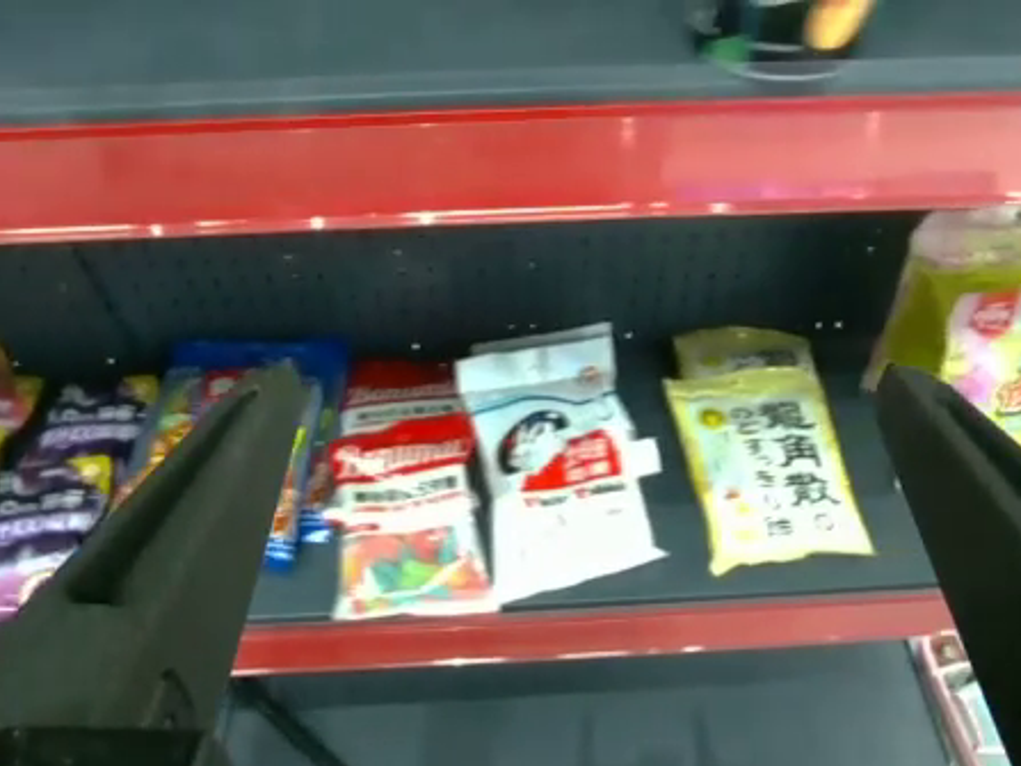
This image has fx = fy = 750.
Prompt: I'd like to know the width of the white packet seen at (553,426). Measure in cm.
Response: I'd estimate 12.5 centimeters.

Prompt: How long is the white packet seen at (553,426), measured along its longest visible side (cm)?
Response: Around 21.2 centimeters, longest side.

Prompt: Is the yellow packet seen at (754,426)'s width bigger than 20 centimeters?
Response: Nope.

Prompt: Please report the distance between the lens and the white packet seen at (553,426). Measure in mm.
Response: The depth is 643 millimeters.

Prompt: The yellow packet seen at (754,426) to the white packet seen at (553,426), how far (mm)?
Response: That's roughly 179 millimeters.

